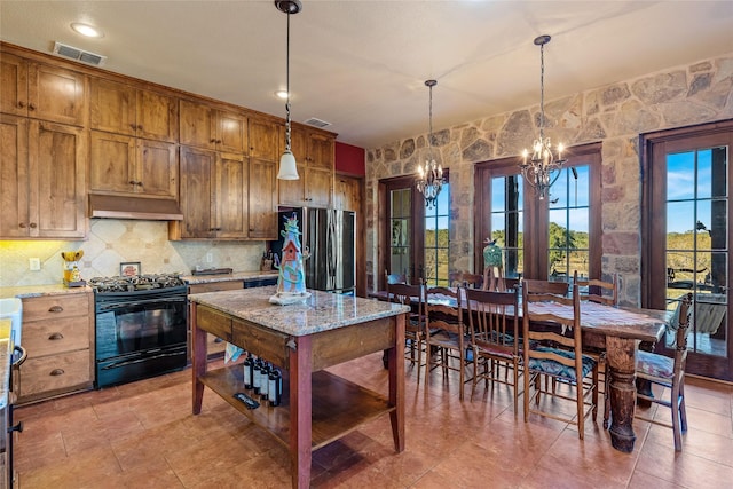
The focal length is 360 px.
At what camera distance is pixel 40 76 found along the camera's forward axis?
120 inches

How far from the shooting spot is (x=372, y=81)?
3551 mm

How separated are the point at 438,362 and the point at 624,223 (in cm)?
228

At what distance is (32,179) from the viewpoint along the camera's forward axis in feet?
9.95

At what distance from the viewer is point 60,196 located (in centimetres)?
316

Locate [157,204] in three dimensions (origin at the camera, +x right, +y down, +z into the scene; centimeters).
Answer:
(-210, -40, 366)

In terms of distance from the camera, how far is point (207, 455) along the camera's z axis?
220 centimetres

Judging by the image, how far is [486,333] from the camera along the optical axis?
277 cm

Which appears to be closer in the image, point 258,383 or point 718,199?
point 258,383

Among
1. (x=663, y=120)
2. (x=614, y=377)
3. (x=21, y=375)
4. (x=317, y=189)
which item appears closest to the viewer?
(x=614, y=377)

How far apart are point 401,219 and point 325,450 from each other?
157 inches

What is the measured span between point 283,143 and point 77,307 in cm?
282

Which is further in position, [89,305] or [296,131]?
[296,131]

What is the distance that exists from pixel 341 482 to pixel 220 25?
307cm

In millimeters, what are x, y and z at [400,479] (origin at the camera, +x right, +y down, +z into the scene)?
(182, 1268, 1968)

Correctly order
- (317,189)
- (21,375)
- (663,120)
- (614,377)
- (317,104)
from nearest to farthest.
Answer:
(614,377)
(21,375)
(663,120)
(317,104)
(317,189)

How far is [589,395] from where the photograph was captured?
2938 millimetres

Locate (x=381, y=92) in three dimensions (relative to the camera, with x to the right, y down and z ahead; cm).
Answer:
(16, -159, 381)

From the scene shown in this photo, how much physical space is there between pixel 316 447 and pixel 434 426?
40.7 inches

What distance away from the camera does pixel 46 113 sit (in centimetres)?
309

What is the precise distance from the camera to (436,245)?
527 cm

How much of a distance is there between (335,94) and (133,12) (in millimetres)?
1878

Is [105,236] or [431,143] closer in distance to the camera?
[105,236]
